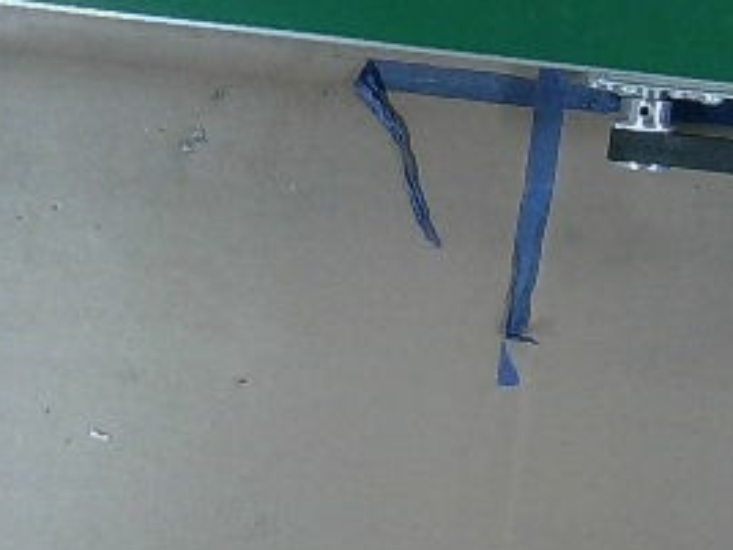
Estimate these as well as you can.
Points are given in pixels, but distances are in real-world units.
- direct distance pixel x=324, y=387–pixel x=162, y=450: 6 centimeters.
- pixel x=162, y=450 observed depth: 45 centimeters.
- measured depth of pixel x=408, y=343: 44 centimeters.
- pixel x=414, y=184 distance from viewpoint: 43 centimeters.
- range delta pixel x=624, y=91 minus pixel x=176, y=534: -8 centimeters.
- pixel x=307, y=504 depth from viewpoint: 45 centimeters.
